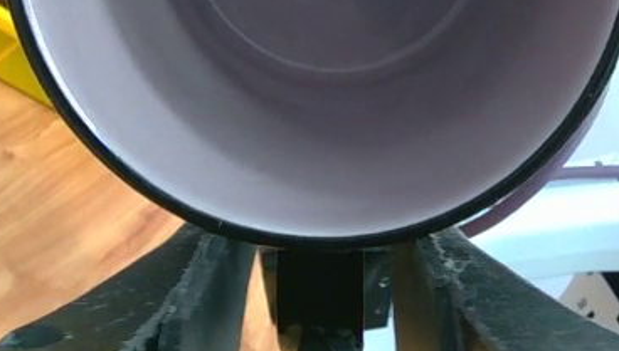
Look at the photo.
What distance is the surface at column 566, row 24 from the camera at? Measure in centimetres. 9.8
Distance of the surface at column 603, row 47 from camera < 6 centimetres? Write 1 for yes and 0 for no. 0
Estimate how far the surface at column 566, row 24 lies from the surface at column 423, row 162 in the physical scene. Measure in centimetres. 2.8
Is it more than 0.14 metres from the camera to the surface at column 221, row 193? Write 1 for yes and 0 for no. 0
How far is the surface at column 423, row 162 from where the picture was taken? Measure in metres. 0.108
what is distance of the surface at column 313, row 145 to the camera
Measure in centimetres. 11.9
